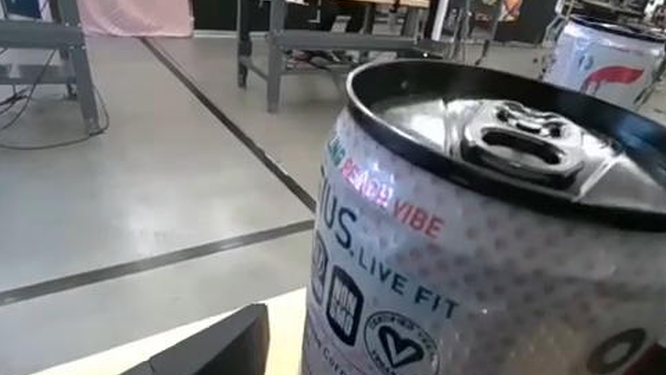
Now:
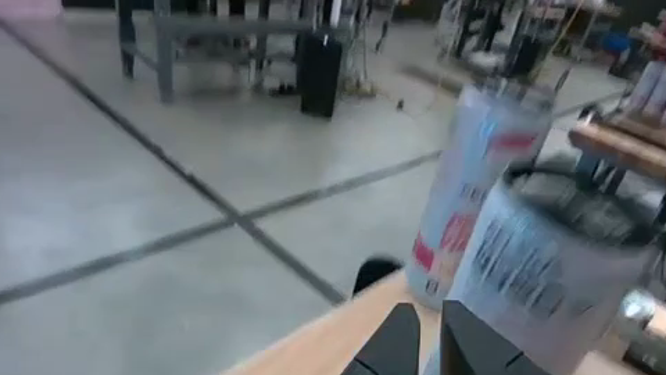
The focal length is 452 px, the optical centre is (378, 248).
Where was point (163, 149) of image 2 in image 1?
[265, 152]
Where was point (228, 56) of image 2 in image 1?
[332, 70]
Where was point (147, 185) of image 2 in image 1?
[248, 183]
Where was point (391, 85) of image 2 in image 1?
hidden
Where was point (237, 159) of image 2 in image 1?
hidden
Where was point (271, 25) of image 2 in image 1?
[373, 42]
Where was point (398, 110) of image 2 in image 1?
hidden
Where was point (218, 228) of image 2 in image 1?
[308, 226]
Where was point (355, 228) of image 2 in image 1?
hidden
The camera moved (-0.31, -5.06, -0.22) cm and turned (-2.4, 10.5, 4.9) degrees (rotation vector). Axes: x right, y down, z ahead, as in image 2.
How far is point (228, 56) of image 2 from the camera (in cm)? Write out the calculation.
Match in image 1: (332, 70)
Lens distortion: small
With the camera's turn undone = (332, 70) rotated by (2.4, -10.5, -4.9) degrees = (227, 49)
Parallax in y = 49 - 56 = -7 px, too small to triangulate
Estimated depth ~ 323.8 cm
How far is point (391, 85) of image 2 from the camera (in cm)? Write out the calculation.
Match in image 1: hidden, so can't triangulate
Estimated depth ~ 439.6 cm
